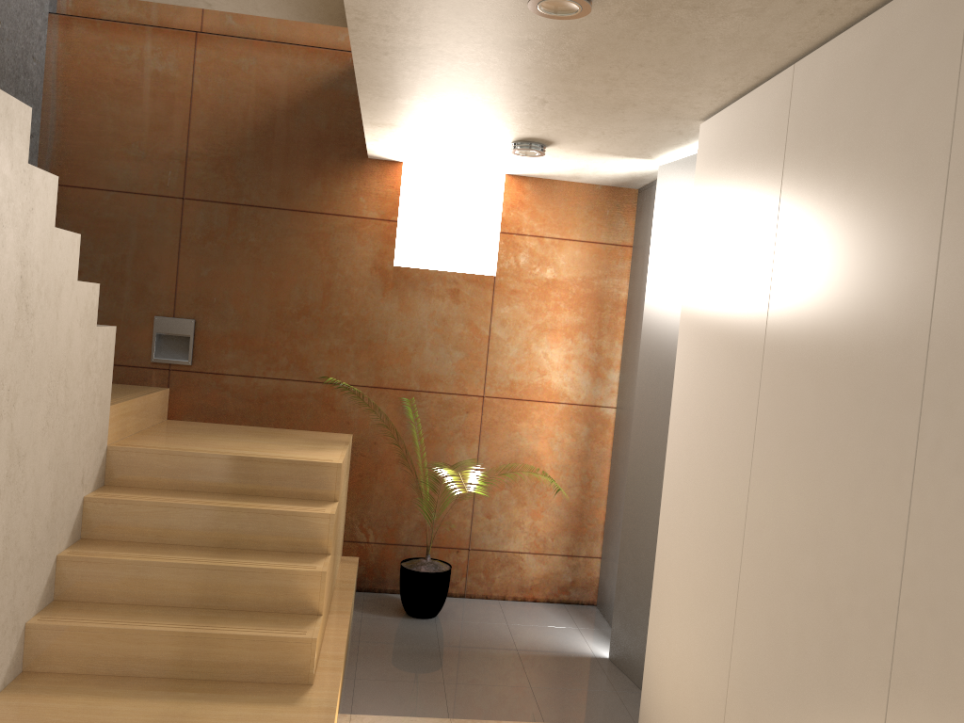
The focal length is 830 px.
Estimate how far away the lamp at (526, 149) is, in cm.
409.7
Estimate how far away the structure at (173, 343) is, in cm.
476.8
